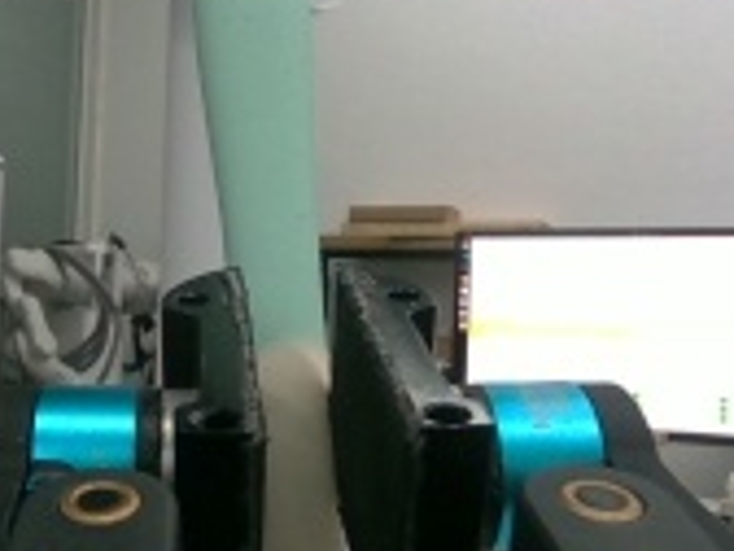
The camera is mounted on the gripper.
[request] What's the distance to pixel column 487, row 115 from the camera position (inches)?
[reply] 124.2 in.
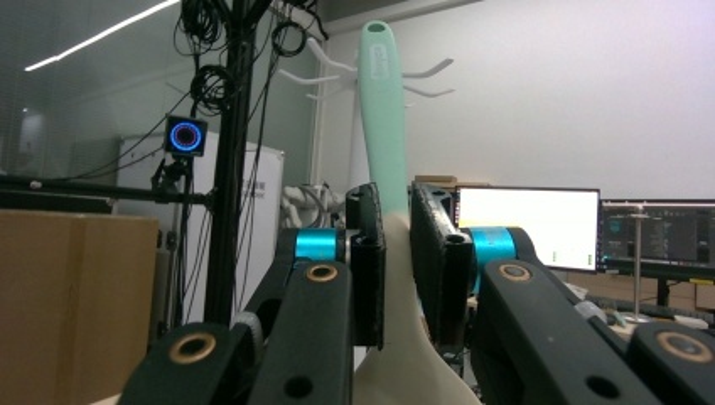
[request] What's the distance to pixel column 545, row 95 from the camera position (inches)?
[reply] 108.7 in.
